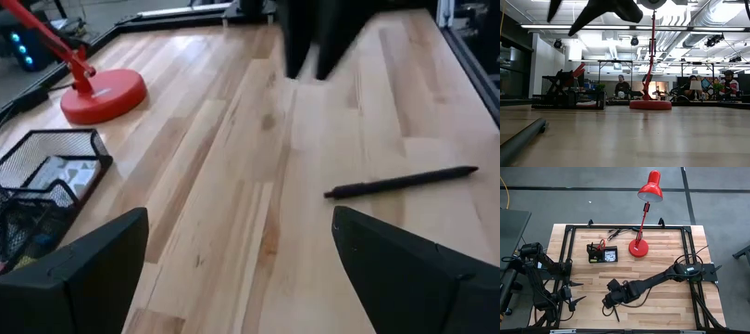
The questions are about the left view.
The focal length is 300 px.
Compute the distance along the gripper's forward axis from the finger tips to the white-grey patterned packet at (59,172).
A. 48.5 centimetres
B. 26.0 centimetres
B
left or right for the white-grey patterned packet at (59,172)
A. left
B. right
A
